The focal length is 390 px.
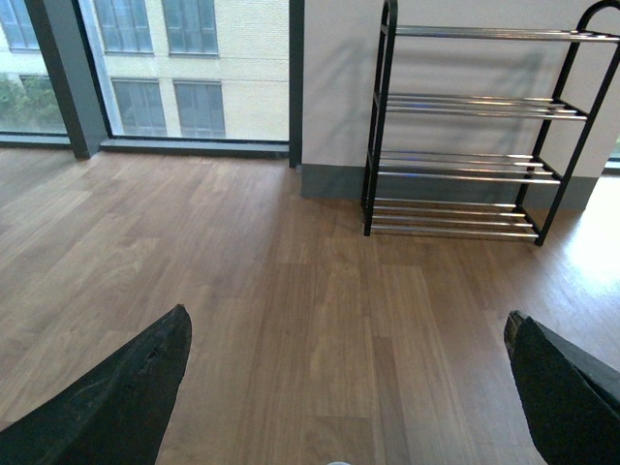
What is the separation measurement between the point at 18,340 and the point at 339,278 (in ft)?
2.187

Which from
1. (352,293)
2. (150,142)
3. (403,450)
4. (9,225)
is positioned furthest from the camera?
(150,142)

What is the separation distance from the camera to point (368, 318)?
0.803 m

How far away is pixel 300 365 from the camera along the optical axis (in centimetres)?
70.1

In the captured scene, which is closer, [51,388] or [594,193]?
[51,388]

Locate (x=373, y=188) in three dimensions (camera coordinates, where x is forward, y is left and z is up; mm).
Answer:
(1054, -173, 130)

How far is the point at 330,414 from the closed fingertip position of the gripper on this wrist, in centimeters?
58.6

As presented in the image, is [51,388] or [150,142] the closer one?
[51,388]

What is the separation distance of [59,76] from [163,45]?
1.425ft

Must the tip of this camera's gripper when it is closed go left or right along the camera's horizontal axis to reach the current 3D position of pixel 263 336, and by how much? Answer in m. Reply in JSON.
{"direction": "left", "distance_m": 0.100}

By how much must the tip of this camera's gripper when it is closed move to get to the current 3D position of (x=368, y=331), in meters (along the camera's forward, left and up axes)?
(0.670, -0.108, -0.169)

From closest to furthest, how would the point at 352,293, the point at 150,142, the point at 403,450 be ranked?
the point at 403,450 → the point at 352,293 → the point at 150,142

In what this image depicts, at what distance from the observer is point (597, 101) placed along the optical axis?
2.795 ft

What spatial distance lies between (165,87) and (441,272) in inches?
58.94

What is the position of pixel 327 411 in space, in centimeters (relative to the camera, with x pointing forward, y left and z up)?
(62.6, -2.9, -28.4)

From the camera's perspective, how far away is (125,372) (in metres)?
0.073

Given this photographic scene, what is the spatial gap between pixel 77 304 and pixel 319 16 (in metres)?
0.925

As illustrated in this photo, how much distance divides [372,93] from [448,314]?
67.4 centimetres

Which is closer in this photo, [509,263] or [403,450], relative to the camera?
[403,450]

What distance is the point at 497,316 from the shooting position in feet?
2.643

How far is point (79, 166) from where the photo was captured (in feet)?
5.164

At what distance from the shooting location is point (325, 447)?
57.7 cm

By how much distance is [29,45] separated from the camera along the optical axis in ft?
5.510

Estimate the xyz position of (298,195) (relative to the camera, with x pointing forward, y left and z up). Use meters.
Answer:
(1.330, 0.038, 0.141)

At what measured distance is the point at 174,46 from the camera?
5.489ft

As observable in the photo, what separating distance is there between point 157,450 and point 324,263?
0.889m

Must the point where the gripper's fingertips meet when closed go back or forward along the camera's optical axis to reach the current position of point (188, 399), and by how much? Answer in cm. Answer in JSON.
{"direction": "forward", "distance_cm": 54.4}
